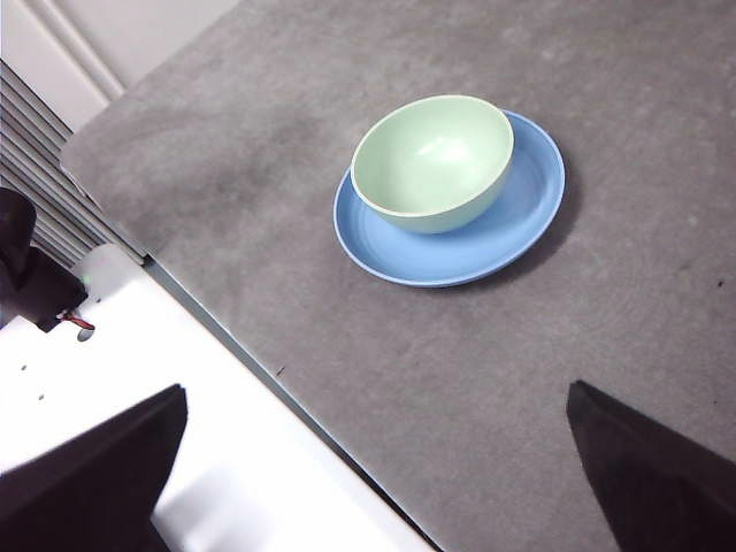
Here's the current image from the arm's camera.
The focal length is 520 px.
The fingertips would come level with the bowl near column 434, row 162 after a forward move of 37.8 cm.
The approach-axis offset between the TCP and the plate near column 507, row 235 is 30.0 cm.
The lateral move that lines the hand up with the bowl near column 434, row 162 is 5.2 cm right.
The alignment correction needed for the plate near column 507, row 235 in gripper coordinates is 10.6 cm right and 5.1 cm down.
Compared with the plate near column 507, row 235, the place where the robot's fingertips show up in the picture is lower.
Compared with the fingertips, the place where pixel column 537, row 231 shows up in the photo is higher.
